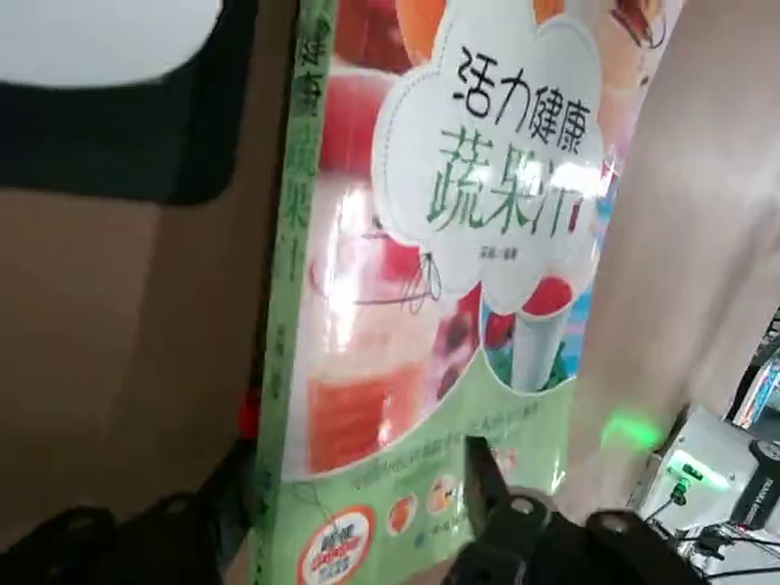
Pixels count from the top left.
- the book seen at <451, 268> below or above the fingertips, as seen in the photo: above
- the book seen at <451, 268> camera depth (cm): 15.4
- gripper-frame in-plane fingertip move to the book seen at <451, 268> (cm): 2.7 right, 6.0 up
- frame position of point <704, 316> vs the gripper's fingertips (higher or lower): higher
